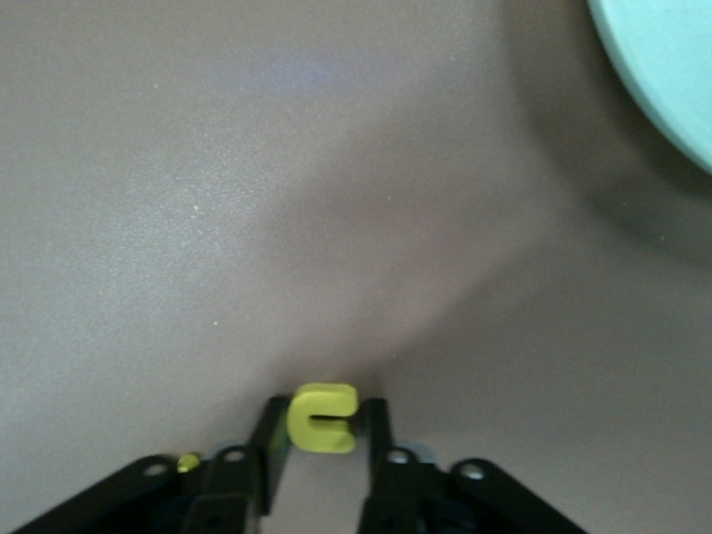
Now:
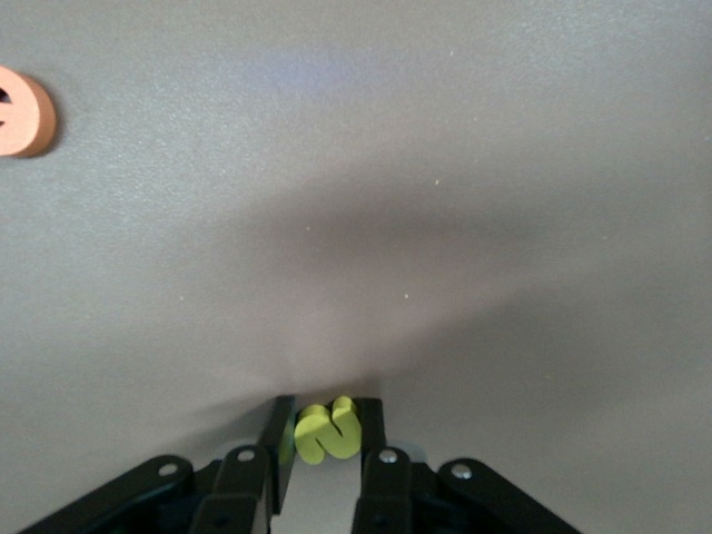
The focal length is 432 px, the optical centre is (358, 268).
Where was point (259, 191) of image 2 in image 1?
[52, 275]
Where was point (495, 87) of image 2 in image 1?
[217, 100]
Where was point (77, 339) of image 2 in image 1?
out of view
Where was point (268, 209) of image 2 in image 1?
[66, 288]
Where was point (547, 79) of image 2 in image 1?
[264, 72]
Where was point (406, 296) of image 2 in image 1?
[218, 324]
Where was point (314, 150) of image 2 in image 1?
[82, 223]
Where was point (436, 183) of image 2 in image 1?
[200, 210]
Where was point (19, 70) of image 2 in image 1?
out of view
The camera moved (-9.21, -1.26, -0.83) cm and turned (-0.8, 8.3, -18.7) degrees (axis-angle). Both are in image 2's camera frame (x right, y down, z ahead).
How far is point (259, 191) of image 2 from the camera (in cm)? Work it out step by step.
Match in image 1: (52, 275)
Lens distortion: small
With the camera's turn undone = (52, 275) rotated by (0.8, -8.3, 18.7) degrees = (-36, 148)
Disparity in x = -36 - 259 = -295 px
Pixels from centre = -36 - 358 = -394 px
Depth = (focal length * move right - pixels from centre * move ahead) / disparity = (432 * (-9.21) - (-394) * (-0.83)) / (-295) = (-3978.72 - 327.02) / (-295) = -4305.74 / (-295) = 14.6 cm
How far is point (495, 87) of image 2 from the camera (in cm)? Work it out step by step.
Match in image 1: (217, 100)
Lens distortion: small
With the camera's turn undone = (217, 100) rotated by (0.8, -8.3, 18.7) degrees = (212, 35)
Disparity in x = 212 - 495 = -283 px
Pixels from centre = 212 - 358 = -146 px
Depth = (focal length * move right - pixels from centre * move ahead) / disparity = (432 * (-9.21) - (-146) * (-0.83)) / (-283) = (-3978.72 - 121.18) / (-283) = -4099.9 / (-283) = 14.5 cm
